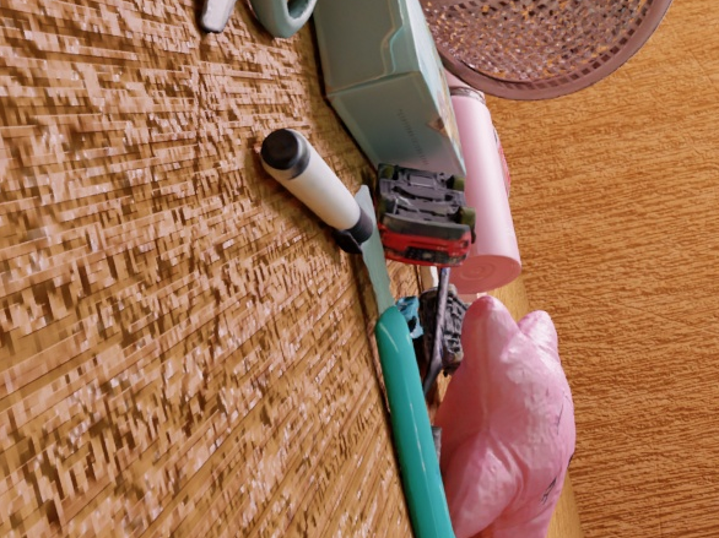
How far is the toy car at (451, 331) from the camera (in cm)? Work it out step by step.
Opposite edges: (453, 283), (446, 375)
True span across the view ≈ 5.7 cm
Apparent span = √((453 − 446)² + (375 − 283)²) = 92 px
Focal length ≈ 1130 px
Depth = focal length × true span / apparent span = 1130 × 5.7 / 92 = 70.0 cm
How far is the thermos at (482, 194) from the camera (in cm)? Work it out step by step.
Opposite edges: (466, 84), (472, 298)
True span across the view ≈ 17.1 cm
Apparent span = √((472 − 466)² + (298 − 84)²) = 214 px
Depth = focal length × true span / apparent span = 1130 × 17.1 / 214 = 90.3 cm
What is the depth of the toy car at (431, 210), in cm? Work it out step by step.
Opposite edges: (426, 171), (426, 265)
True span across the view ≈ 4.9 cm
Apparent span = 265 − 171 = 94 px
Depth = focal length × true span / apparent span = 1130 × 4.9 / 94 = 58.9 cm
